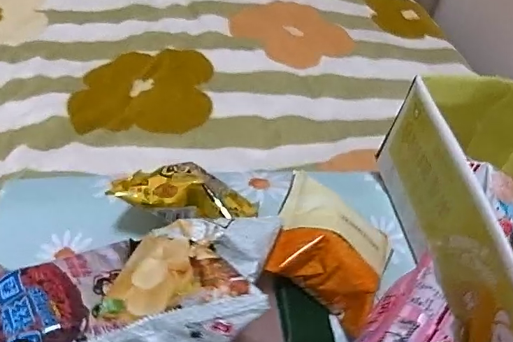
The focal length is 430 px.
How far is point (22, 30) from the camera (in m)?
0.801
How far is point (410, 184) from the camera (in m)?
0.390
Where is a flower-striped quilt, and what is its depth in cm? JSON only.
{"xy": [19, 73], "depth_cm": 73.7}
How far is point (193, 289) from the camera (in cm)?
24.0
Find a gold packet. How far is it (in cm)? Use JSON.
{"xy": [177, 189], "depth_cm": 33.7}
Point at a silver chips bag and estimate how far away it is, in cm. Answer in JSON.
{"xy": [159, 291], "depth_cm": 24.5}
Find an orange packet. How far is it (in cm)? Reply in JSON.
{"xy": [320, 271], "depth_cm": 31.8}
